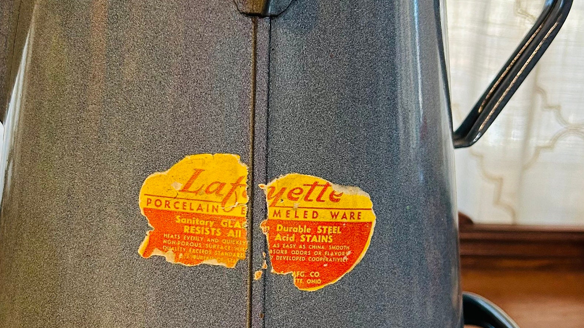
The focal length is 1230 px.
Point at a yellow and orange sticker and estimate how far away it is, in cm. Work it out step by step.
Pixel: (220, 216)
Edges: (138, 203), (370, 236)
Apparent size = sqrt((370 - 138)**2 + (236 - 203)**2) = 234 px
Actual size ~ 9.2 cm
Distance = focal length * actual size / apparent size = 1230 * 9.2 / 234 = 48.4 cm
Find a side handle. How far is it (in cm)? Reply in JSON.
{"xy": [539, 26], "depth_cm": 56.9}
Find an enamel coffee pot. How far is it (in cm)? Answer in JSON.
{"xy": [229, 237], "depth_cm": 47.9}
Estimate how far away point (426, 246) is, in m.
0.516
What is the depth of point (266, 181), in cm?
47.6
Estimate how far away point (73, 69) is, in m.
0.494
